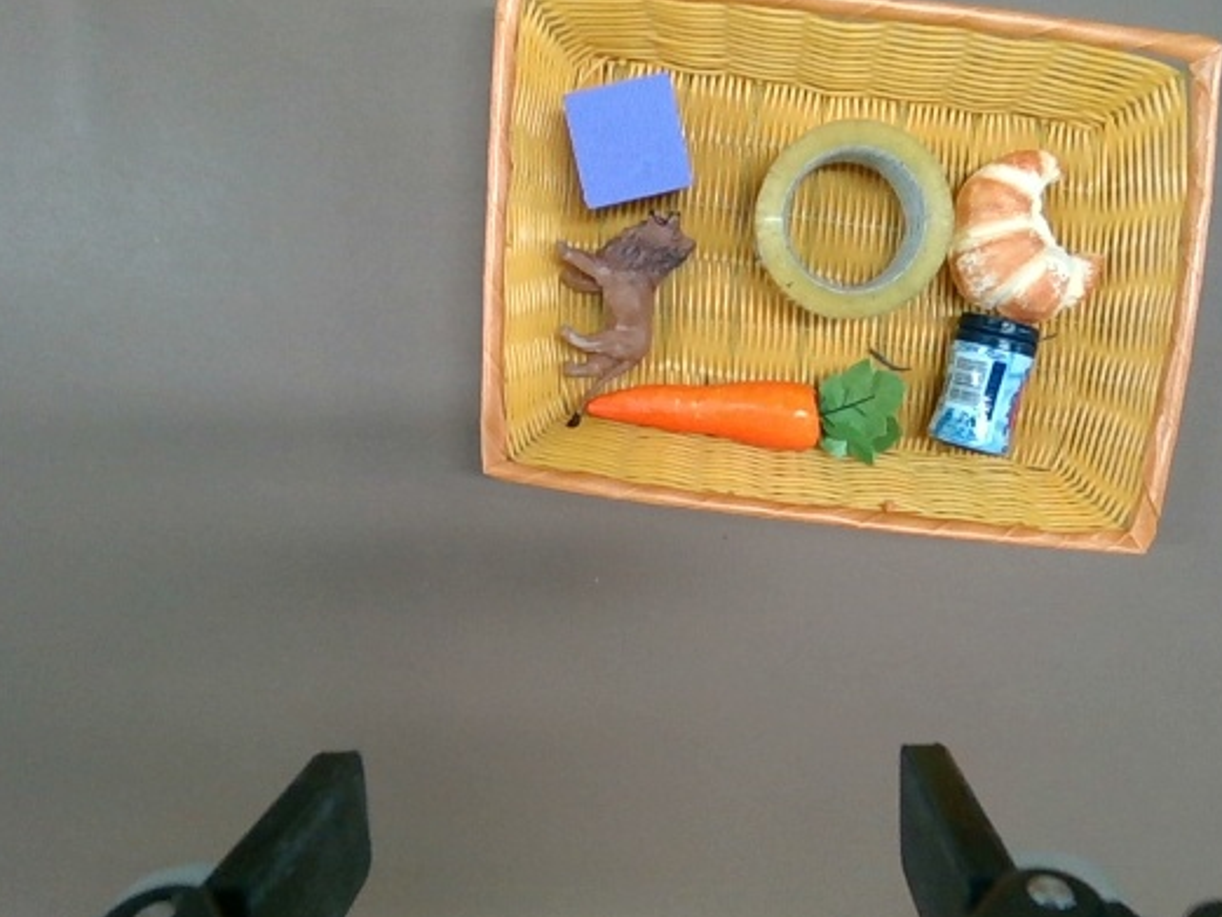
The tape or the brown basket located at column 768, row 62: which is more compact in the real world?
the tape
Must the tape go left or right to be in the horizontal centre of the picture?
left
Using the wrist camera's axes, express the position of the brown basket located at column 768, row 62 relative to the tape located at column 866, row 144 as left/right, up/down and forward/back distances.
left by 5.3 centimeters, up by 5.5 centimeters and forward by 2.1 centimeters
